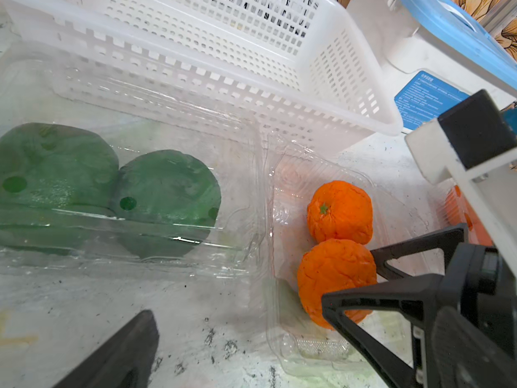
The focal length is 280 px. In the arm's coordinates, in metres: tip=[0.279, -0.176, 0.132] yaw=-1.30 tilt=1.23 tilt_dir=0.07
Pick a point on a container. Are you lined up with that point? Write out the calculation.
Container: at (43, 86)
Where the gripper would land if lowered straight down: (202, 374)
Error right in the image ≈ -0.167 m
Error up in the image ≈ 0.174 m
Image right, in the arm's axes = (cos(yaw), sin(yaw)) = (cos(-1.30), sin(-1.30)) = (0.267, -0.964)
Image up, in the arm's axes = (-sin(yaw), cos(yaw)) = (0.964, 0.267)
Move = error right × image right + error up × image up = -0.167 × (0.267, -0.964) + 0.174 × (0.964, 0.267) = (0.123, 0.207) m
Goal = tip + move = (0.279, -0.176) + (0.123, 0.207) = (0.402, 0.031) m
Distance to move = √(0.123² + 0.207²) = 0.241 m
Lined up (within 0.02 m)? 0.241 ≥ 0.02, so no
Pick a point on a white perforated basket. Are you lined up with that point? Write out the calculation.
White perforated basket: at (228, 30)
Where the gripper would land if lowered straight down: (202, 374)
Error right in the image ≈ -0.047 m, ignoring height (the point only appears right of the landing spot because of the viewpoint)
Error up in the image ≈ 0.384 m
Image right, in the arm's axes = (cos(yaw), sin(yaw)) = (cos(-1.30), sin(-1.30)) = (0.267, -0.964)
Image up, in the arm's axes = (-sin(yaw), cos(yaw)) = (0.964, 0.267)
Move = error right × image right + error up × image up = -0.047 × (0.267, -0.964) + 0.384 × (0.964, 0.267) = (0.358, 0.148) m
Goal = tip + move = (0.279, -0.176) + (0.358, 0.148) = (0.637, -0.028) m
Distance to move = √(0.358² + 0.148²) = 0.387 m
Lined up (within 0.02 m)? 0.387 ≥ 0.02, so no
